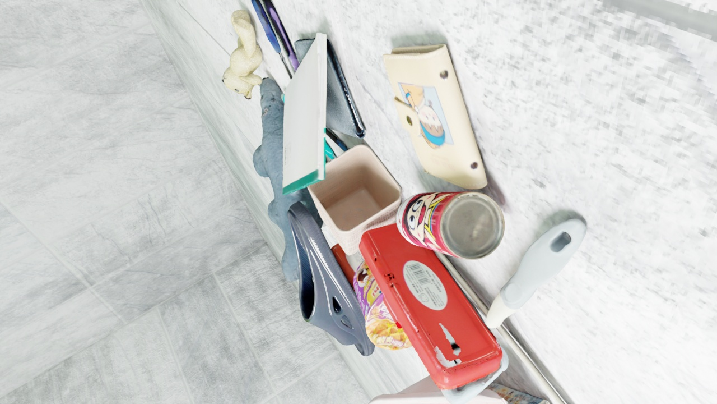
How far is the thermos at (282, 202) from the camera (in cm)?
96.9
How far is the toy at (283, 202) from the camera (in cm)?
85.7
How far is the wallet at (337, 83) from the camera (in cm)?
61.2
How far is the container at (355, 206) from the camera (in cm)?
64.8
